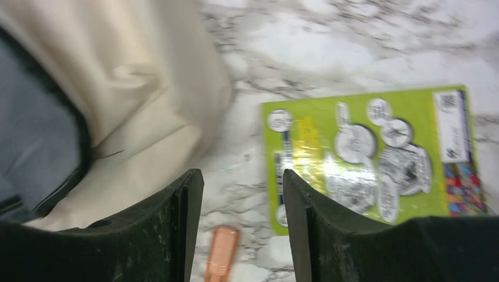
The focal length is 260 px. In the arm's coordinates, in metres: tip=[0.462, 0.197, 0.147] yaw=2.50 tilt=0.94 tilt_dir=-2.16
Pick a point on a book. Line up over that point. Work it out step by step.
Book: pixel (378, 148)
Where the gripper would land: (255, 167)
Error right in the picture ≈ 0.120 m
Error up in the picture ≈ 0.018 m
Picture right, in the arm's axes = (cos(yaw), sin(yaw)) = (cos(2.50), sin(2.50)) = (-0.801, 0.598)
Picture up, in the arm's axes = (-sin(yaw), cos(yaw)) = (-0.598, -0.801)
Move = error right × picture right + error up × picture up = 0.120 × (-0.801, 0.598) + 0.018 × (-0.598, -0.801) = (-0.107, 0.057) m
Target = tip + move = (0.462, 0.197) + (-0.107, 0.057) = (0.355, 0.254) m
Distance to move = √((-0.107)² + 0.057²) = 0.121 m
Lined up to begin with (within 0.02 m)? 0.121 ≥ 0.02, so no
